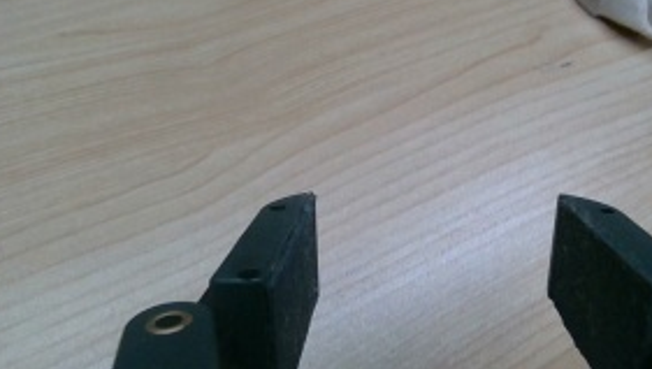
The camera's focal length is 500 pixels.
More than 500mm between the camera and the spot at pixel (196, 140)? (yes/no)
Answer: no
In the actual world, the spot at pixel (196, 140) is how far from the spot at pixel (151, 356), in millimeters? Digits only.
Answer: 136
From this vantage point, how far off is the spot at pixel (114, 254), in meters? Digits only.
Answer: 0.163
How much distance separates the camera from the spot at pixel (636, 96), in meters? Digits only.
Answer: 0.197
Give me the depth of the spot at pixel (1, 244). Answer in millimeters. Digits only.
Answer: 167
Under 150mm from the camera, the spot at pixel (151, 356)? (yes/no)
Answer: yes
